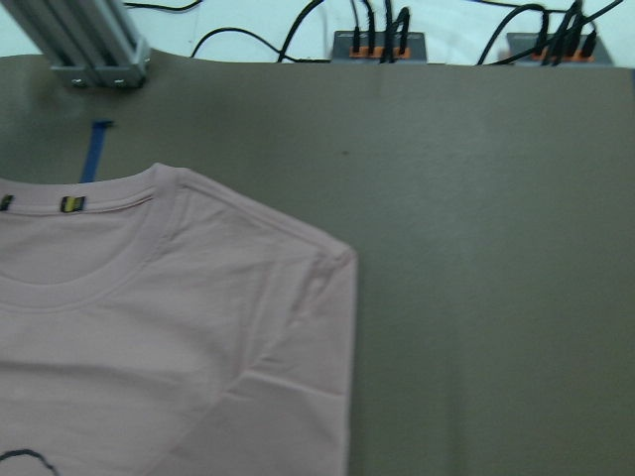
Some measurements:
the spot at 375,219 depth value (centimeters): 32
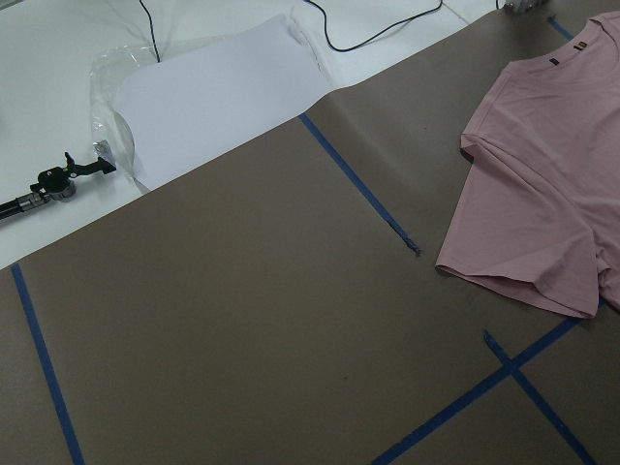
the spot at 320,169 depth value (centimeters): 57
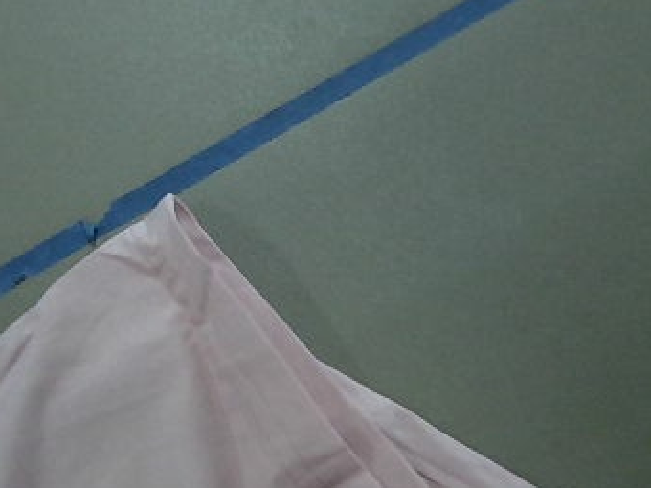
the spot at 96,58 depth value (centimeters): 33
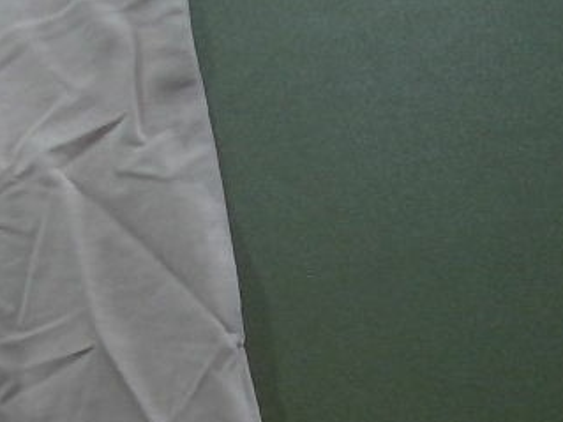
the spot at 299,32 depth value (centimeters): 26
